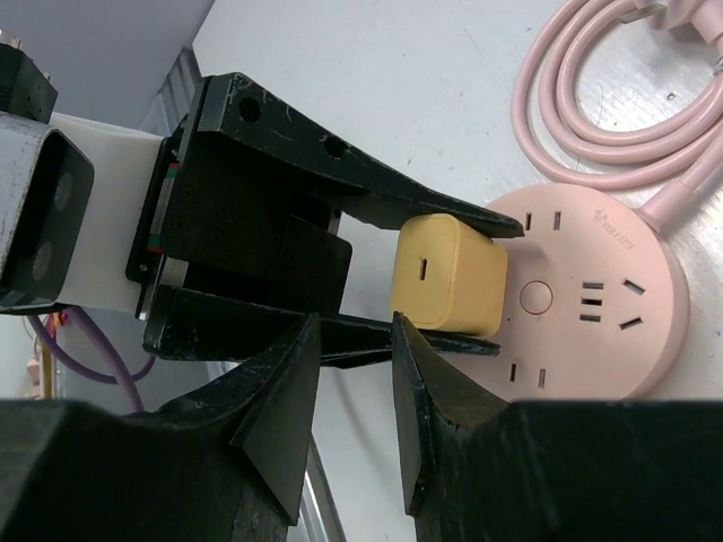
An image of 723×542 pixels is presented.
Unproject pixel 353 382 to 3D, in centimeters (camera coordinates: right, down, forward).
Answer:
(-1.1, 7.4, 29.0)

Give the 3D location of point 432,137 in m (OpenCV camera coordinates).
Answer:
(0.038, -0.082, 0.277)

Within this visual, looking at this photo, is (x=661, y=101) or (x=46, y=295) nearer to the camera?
(x=46, y=295)

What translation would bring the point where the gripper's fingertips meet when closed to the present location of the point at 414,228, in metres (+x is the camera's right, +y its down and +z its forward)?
(0.022, -0.034, 0.020)

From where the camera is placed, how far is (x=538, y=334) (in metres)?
0.18

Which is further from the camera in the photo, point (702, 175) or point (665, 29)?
point (665, 29)

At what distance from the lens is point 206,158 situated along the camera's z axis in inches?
5.63

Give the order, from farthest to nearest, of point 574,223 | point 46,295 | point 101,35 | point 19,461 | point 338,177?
point 101,35 → point 574,223 → point 338,177 → point 46,295 → point 19,461

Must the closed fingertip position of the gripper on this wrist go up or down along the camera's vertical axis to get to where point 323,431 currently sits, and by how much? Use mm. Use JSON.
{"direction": "down", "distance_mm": 93}

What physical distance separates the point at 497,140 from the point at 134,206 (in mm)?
186

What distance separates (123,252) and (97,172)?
25 millimetres

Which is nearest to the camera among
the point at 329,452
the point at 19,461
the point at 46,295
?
the point at 19,461

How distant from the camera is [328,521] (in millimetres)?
283

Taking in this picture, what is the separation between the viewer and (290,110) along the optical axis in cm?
15.0

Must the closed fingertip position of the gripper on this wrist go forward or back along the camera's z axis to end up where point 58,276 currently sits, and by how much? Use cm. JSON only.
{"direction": "back", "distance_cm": 2.9}

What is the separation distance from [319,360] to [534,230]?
10.9 centimetres

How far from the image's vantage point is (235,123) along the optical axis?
0.14m

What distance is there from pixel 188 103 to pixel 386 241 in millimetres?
398

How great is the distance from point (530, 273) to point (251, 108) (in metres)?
0.13

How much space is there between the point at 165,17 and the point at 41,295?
565mm

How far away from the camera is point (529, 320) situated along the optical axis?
0.614 ft

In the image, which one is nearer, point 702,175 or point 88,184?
point 88,184

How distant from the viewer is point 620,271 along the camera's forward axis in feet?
0.55

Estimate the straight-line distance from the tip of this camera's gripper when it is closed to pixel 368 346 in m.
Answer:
0.01

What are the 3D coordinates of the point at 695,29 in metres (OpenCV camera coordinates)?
(0.138, -0.101, 0.187)

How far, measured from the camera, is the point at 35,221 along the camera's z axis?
0.10m

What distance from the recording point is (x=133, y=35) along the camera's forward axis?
0.55 metres
